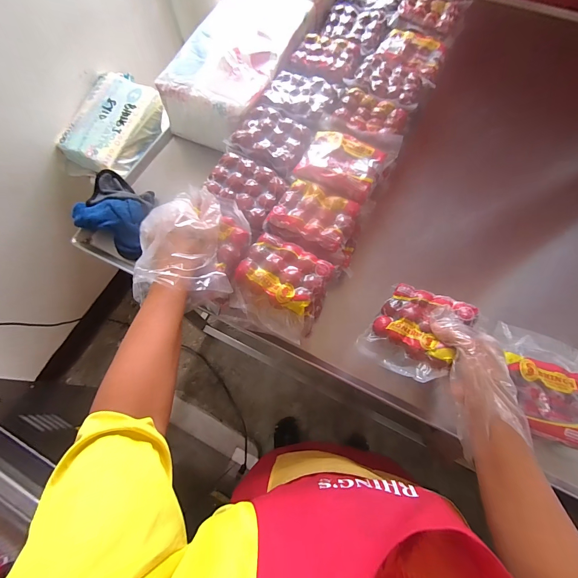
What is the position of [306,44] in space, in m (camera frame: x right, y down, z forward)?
(0.035, -0.483, 0.591)

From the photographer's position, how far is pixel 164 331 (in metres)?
0.34

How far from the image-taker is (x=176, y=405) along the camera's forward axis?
1147mm

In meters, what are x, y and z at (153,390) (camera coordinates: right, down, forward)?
(-0.137, 0.102, 0.301)

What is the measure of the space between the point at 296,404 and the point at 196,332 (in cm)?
51.5

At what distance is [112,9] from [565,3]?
1.30 metres

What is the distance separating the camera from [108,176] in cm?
56.5

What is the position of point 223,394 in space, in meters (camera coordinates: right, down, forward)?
(-0.264, 0.424, 1.200)

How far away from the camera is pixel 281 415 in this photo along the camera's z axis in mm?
1199

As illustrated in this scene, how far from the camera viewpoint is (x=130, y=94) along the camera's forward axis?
0.82 m

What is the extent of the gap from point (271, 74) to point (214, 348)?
994mm

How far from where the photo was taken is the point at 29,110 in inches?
31.60

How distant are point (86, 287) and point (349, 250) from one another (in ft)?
3.72

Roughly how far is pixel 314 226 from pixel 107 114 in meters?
0.77

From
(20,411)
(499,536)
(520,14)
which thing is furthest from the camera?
(520,14)

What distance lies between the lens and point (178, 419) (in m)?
1.13

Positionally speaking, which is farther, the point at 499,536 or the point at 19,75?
the point at 19,75

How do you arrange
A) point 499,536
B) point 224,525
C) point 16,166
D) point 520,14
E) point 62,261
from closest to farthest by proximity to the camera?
point 224,525 → point 499,536 → point 520,14 → point 16,166 → point 62,261

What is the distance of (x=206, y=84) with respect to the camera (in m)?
0.53

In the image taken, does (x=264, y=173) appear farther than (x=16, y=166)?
No

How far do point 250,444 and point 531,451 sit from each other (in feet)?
3.05

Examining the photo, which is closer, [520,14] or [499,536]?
[499,536]

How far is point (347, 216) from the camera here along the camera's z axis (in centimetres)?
45.3
